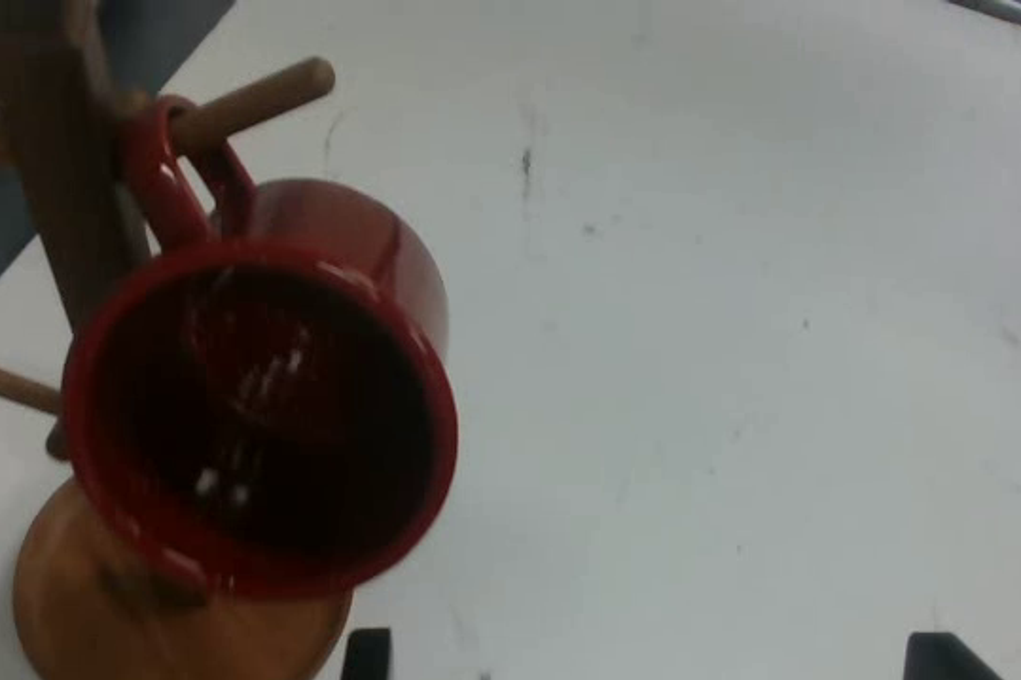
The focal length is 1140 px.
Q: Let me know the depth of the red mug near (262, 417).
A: Somewhere near 36.3 cm.
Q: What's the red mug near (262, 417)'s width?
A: Best guess: 9.0 cm.
